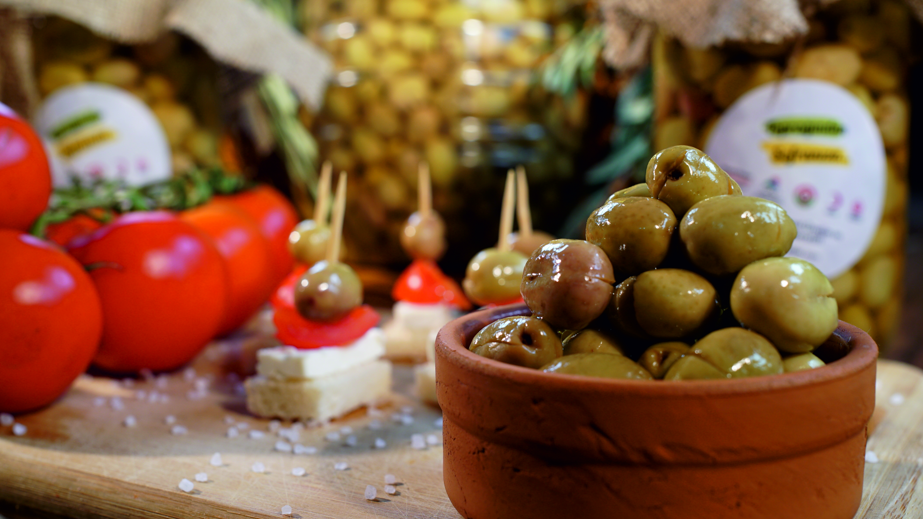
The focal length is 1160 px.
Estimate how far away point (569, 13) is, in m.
0.478
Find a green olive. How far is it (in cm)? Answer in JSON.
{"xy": [598, 366], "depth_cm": 22.8}
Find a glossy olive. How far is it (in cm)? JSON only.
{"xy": [735, 233], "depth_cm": 23.4}
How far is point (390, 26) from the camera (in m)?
0.464
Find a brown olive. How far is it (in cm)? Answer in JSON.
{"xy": [727, 356], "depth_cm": 22.4}
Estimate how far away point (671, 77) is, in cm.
38.4
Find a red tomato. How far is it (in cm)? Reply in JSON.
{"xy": [153, 289], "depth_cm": 37.4}
